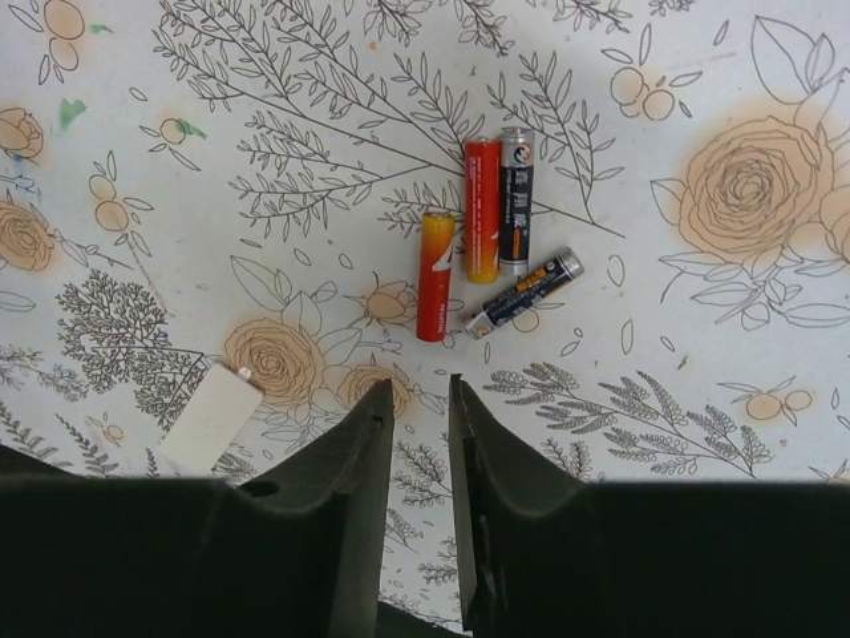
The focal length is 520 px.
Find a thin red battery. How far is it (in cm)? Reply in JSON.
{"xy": [438, 225], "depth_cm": 16.0}
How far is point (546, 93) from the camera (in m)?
0.148
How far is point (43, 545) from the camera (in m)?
0.032
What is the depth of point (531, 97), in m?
0.149
